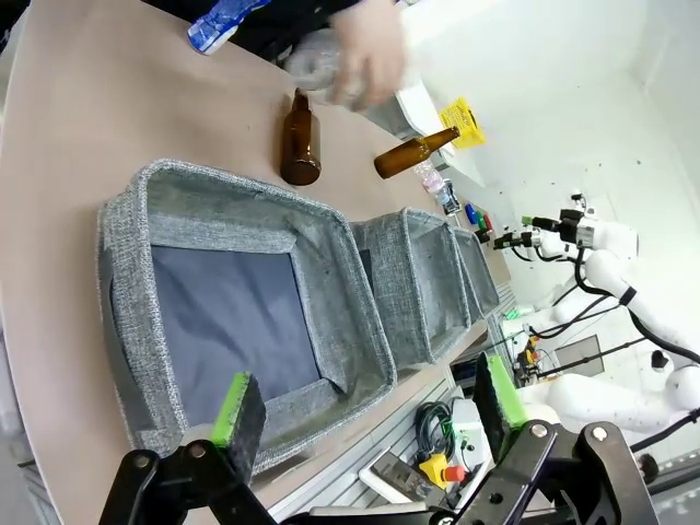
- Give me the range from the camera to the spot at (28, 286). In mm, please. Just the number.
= 211
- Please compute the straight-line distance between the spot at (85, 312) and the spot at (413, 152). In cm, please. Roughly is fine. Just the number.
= 69
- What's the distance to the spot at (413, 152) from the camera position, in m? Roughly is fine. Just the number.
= 0.79
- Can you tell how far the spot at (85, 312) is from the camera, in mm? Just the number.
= 246
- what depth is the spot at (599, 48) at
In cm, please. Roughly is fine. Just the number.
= 228
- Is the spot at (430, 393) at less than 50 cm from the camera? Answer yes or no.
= No
